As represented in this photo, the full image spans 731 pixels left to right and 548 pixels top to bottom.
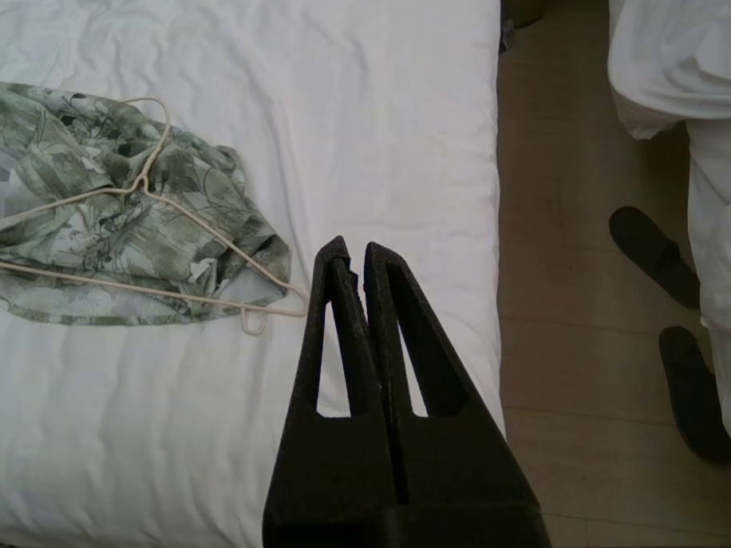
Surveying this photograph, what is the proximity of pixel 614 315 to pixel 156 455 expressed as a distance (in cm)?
114.6

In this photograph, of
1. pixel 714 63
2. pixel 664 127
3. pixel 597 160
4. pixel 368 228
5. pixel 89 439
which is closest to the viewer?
pixel 89 439

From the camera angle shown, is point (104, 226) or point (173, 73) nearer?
point (104, 226)

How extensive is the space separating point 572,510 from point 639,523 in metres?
0.14

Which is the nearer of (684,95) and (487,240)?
(487,240)

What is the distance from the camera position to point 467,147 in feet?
2.17

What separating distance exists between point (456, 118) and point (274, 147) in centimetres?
23.9

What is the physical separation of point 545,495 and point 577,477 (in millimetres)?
83

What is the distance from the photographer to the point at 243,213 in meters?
0.55

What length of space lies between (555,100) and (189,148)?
1.30m

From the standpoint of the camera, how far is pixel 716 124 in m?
0.94

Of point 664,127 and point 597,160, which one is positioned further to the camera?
point 597,160

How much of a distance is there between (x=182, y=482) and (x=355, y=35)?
0.60 m

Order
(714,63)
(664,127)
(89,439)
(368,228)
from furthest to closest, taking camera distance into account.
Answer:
(664,127), (714,63), (368,228), (89,439)

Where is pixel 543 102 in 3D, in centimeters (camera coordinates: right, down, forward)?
(51.9, -50.6, 156.8)

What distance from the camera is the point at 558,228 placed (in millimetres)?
1387

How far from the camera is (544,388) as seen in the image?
121.2 cm

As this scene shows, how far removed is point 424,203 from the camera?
619mm

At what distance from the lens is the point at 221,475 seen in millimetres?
473

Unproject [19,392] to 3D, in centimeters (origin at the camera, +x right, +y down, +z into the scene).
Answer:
(-34.5, 11.9, 48.2)

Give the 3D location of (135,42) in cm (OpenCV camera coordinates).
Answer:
(-32.2, -32.3, 69.3)

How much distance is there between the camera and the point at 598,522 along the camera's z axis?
1104mm

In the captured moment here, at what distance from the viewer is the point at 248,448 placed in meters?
0.48
